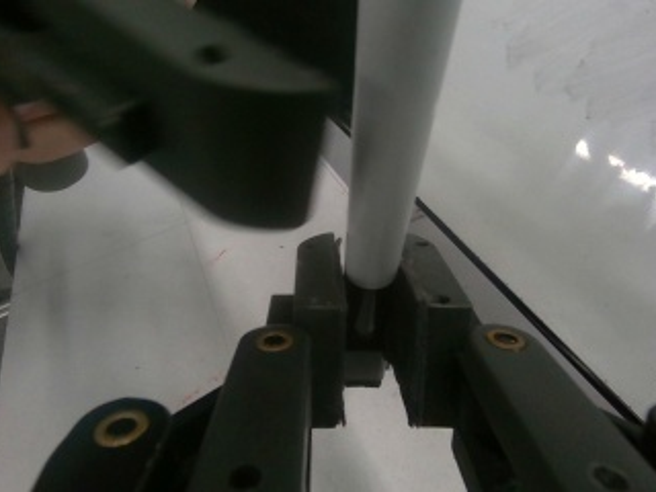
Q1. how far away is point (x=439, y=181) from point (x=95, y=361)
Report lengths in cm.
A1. My estimate is 18.0 centimeters.

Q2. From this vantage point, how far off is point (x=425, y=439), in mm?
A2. 160 millimeters or so.

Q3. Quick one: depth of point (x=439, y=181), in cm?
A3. Close to 19.5 centimeters.

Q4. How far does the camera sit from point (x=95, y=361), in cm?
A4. I'd say 21.0 centimeters.

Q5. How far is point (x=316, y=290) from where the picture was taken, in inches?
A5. The camera is 3.2 inches from point (x=316, y=290).

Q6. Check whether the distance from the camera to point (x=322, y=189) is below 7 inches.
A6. No.

